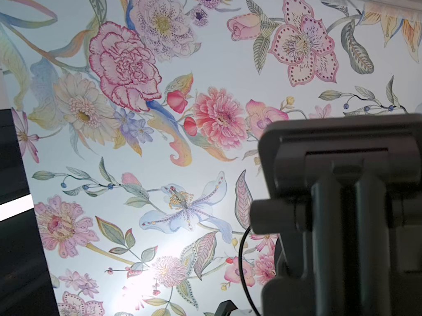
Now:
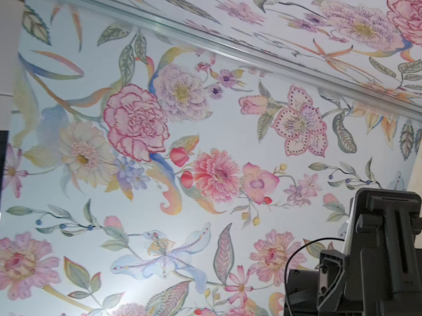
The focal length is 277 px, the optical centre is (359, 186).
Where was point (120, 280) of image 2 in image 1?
[151, 235]
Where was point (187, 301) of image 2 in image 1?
[217, 251]
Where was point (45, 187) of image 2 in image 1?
[58, 149]
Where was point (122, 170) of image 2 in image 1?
[124, 123]
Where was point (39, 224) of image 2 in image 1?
[64, 187]
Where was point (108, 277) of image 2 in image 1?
[139, 232]
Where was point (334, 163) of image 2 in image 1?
[348, 88]
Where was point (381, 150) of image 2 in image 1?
[404, 65]
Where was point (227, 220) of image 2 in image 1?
[240, 167]
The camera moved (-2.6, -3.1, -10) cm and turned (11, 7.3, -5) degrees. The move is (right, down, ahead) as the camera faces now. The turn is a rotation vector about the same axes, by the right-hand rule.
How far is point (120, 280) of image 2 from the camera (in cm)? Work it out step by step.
In image 1: (151, 235)
Lens distortion: small, but non-square pixels can throw off triangulation
Estimated depth ≈ 72.4 cm
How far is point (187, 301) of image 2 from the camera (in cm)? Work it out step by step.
In image 1: (217, 251)
Lens distortion: small, but non-square pixels can throw off triangulation
Estimated depth ≈ 75.7 cm
